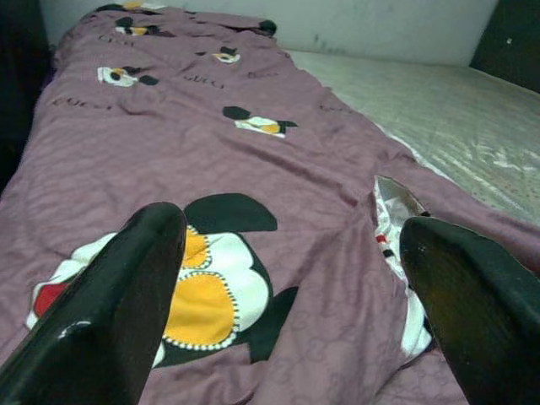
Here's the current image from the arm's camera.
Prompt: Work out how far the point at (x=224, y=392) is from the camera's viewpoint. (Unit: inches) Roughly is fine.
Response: approx. 9 in

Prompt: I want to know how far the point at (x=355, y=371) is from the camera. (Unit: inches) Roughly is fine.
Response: approx. 8 in

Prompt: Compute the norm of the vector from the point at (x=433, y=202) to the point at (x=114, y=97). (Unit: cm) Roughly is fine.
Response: approx. 60 cm

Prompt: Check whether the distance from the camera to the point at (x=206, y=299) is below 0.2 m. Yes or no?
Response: no

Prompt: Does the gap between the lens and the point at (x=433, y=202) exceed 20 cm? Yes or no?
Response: yes

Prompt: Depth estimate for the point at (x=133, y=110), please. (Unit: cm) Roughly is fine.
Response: approx. 61 cm

